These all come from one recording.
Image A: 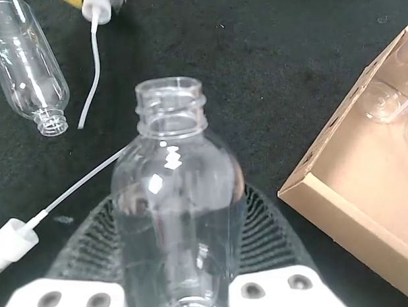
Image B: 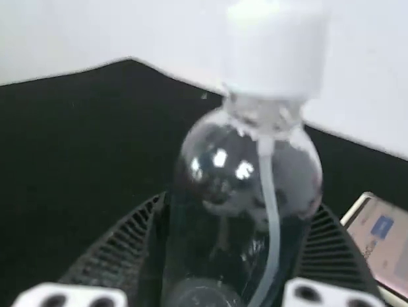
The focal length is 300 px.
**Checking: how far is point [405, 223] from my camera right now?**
7.7 inches.

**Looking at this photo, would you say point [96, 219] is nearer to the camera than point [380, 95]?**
Yes.

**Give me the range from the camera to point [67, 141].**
10.3 inches.

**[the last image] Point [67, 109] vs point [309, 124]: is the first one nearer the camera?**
Yes.

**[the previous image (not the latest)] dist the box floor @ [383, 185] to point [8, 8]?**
12.4 inches.

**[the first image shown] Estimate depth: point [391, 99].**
10.0 inches.

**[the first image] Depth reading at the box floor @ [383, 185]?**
9.1 inches.

